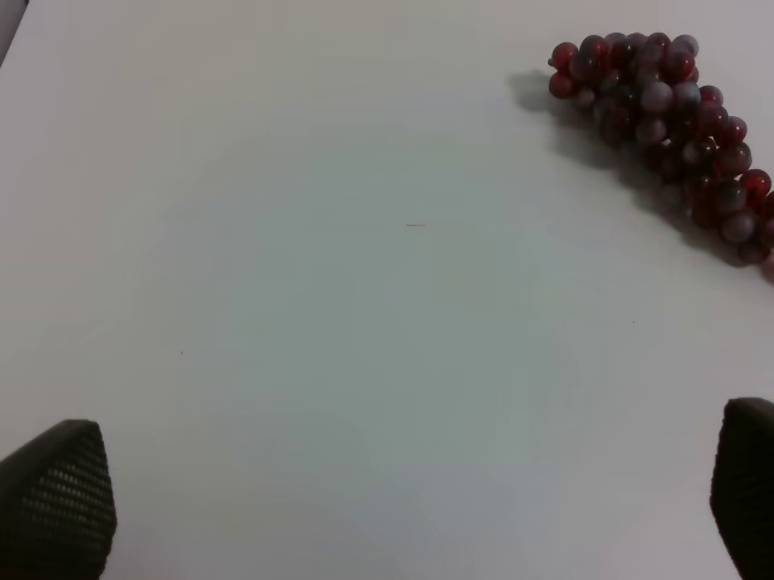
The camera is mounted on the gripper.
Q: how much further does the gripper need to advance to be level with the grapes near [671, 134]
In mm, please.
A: 348
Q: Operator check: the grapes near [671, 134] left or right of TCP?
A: right
